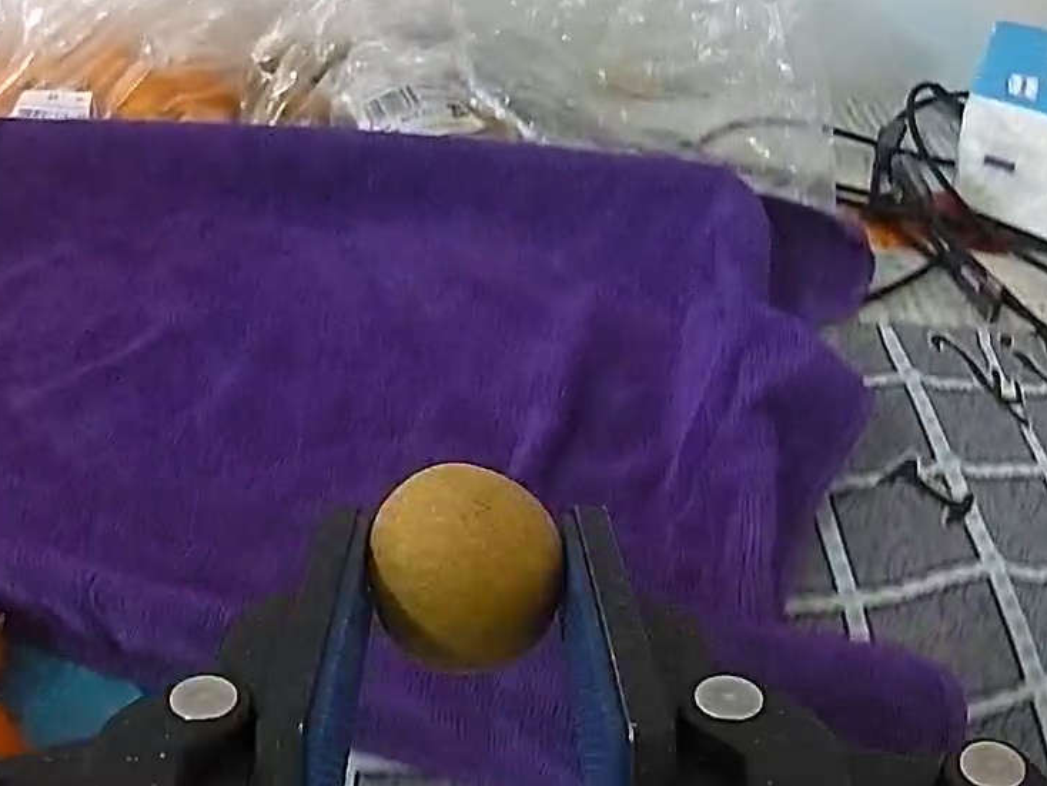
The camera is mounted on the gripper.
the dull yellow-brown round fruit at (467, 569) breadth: 2 cm
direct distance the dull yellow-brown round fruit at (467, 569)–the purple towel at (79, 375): 22 cm
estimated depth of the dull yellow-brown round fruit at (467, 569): 10 cm
